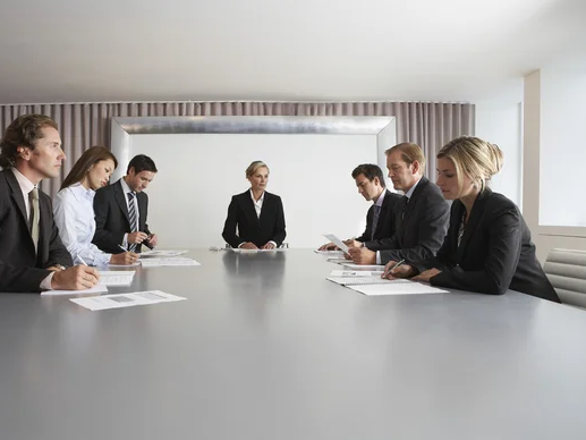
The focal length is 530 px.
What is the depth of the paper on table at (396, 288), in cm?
175.2
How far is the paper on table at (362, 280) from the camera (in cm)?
200.8
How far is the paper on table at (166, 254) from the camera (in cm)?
354.1
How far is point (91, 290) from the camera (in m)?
1.66
